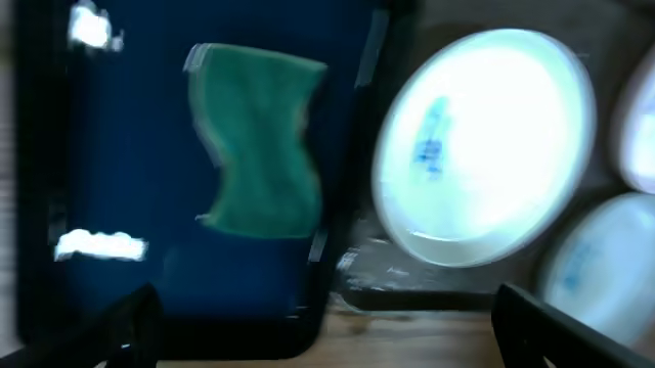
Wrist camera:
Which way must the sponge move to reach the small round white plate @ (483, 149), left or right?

right

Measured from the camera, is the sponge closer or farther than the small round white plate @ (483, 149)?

closer

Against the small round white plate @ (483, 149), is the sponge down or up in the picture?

up

